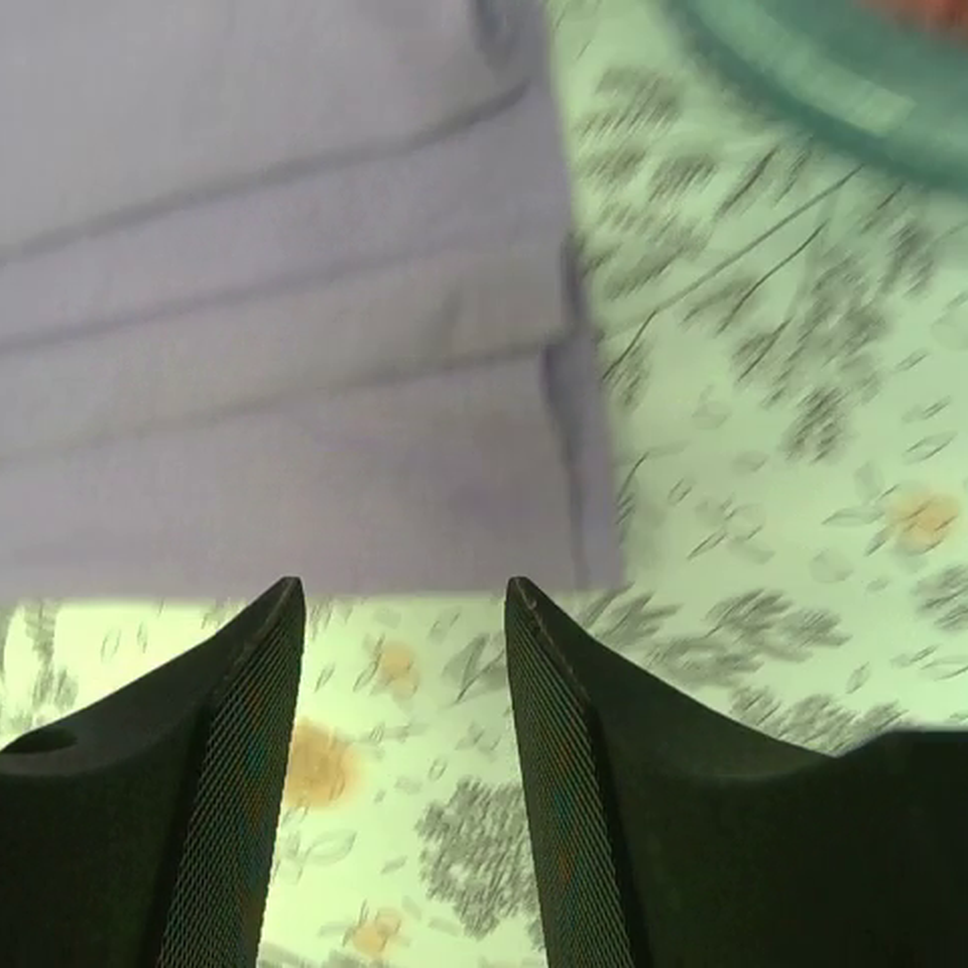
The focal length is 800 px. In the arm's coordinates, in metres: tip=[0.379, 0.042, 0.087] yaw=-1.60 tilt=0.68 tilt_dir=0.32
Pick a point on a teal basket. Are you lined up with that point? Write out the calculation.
Teal basket: pixel (958, 119)
Where the gripper would land if lowered straight down: (477, 504)
Error right in the picture ≈ 0.103 m
Error up in the picture ≈ 0.092 m
Picture right, in the arm's axes = (cos(yaw), sin(yaw)) = (cos(-1.60), sin(-1.60)) = (-0.029, -1.000)
Picture up, in the arm's axes = (-sin(yaw), cos(yaw)) = (1.000, -0.029)
Move = error right × picture right + error up × picture up = 0.103 × (-0.029, -1.000) + 0.092 × (1.000, -0.029) = (0.089, -0.106) m
Target = tip + move = (0.379, 0.042) + (0.089, -0.106) = (0.468, -0.064) m
Distance to move = √(0.089² + (-0.106)²) = 0.138 m
Lined up (within 0.02 m)? 0.138 ≥ 0.02, so no
